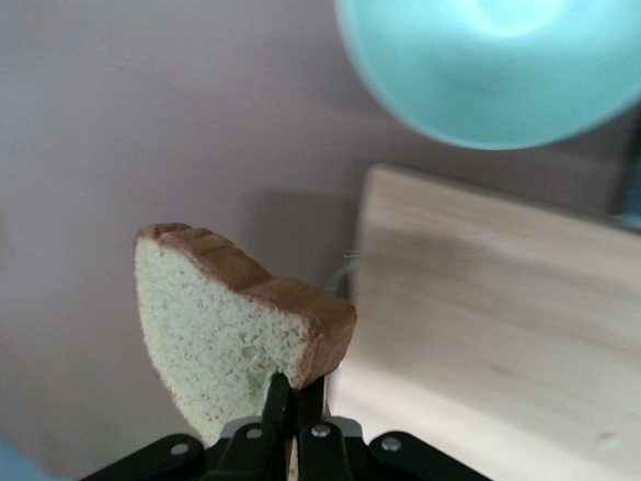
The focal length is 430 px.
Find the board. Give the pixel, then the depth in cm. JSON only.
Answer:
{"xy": [500, 351], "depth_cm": 25.9}

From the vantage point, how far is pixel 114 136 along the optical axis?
0.36 metres

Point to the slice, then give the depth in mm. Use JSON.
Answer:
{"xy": [231, 344], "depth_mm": 172}

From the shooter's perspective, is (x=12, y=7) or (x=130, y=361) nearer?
(x=12, y=7)

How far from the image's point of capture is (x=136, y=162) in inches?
14.34

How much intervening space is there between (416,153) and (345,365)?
169 mm

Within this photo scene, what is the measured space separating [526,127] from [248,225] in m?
0.21

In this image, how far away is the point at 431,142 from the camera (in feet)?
0.80

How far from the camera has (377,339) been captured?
11.81 inches

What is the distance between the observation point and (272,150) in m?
0.29

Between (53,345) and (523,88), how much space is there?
2.075 ft

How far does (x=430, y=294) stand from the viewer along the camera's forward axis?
0.876 feet

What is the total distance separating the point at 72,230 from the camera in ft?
1.47

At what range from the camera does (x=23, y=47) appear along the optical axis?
377mm

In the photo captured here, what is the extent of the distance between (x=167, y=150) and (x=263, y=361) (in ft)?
0.78

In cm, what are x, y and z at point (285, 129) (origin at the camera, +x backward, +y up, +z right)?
(-28.5, 7.4, -2.3)

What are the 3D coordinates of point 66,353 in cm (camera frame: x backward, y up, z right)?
(-56.5, -15.0, -33.9)

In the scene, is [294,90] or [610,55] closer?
[610,55]

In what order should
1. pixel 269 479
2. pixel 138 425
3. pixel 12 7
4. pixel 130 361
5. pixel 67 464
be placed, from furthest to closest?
pixel 67 464 > pixel 138 425 > pixel 130 361 > pixel 12 7 > pixel 269 479
